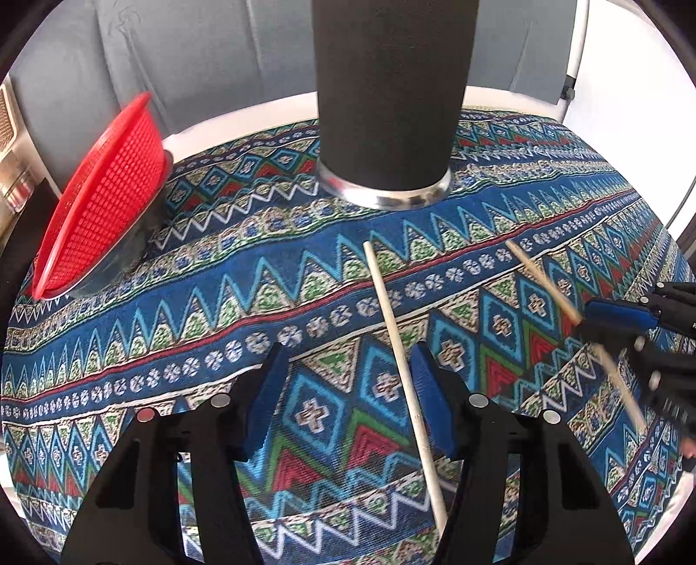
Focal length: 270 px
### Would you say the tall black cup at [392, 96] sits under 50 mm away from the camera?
nope

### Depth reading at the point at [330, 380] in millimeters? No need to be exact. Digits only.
120

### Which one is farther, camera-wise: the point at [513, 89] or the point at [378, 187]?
point at [513, 89]

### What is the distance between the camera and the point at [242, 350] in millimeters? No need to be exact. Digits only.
126

